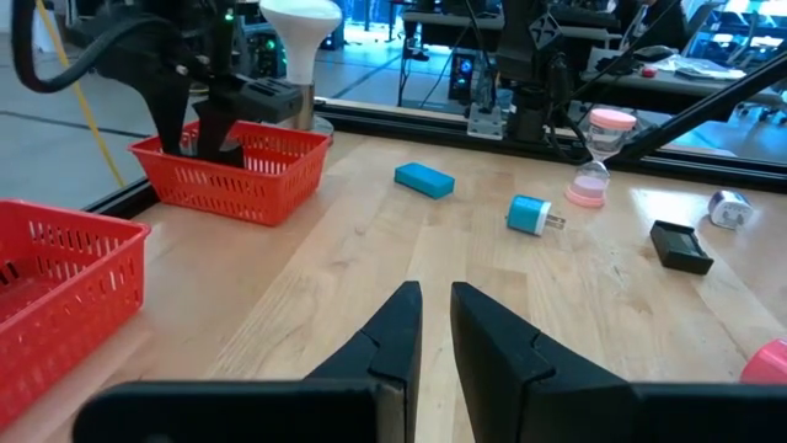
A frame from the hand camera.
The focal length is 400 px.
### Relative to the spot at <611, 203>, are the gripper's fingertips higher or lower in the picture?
lower

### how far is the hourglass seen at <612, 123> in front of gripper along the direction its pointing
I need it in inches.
~12.2 in

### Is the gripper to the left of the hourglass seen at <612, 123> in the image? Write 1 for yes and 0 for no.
1

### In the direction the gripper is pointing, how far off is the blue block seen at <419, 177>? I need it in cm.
~32.9 cm

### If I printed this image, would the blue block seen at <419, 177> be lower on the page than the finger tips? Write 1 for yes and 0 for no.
0

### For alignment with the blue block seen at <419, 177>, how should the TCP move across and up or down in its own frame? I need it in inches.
0.5 in right, 1.7 in down

